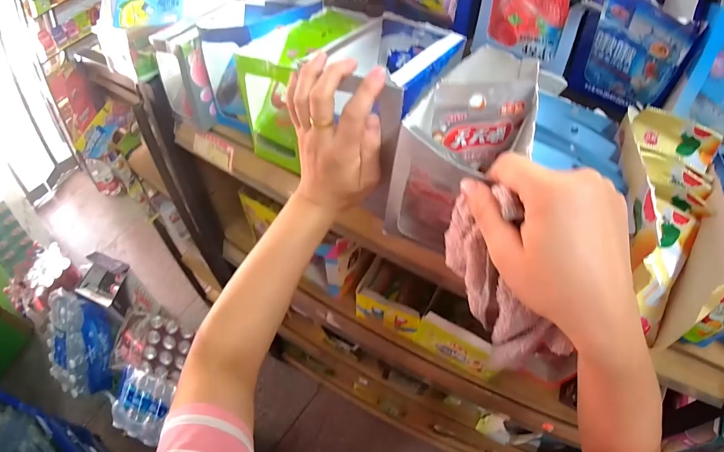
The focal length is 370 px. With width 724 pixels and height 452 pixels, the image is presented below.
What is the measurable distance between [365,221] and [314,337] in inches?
25.03

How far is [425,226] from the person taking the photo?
315 millimetres

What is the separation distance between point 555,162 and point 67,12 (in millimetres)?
2515

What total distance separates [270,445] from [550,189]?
1438mm

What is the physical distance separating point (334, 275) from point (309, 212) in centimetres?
28.2

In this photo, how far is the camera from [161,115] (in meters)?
0.484

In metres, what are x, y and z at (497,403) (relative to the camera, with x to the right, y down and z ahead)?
(0.246, 0.337, 0.588)

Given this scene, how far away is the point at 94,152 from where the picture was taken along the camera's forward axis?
685mm

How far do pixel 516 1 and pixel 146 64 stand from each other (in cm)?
49.8

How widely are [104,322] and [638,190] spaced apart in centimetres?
164.5

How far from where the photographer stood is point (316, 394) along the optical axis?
129.6cm

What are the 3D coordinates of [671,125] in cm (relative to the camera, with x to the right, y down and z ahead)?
(28.9, -8.9, 24.0)

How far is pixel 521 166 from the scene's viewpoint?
17.7 cm

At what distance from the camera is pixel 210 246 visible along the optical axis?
73.8cm

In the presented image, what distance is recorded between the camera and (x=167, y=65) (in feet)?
1.413

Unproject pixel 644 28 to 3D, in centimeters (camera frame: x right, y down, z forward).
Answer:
(26.3, -18.1, 22.5)

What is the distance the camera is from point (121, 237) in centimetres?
177.3

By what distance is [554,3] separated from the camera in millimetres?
280
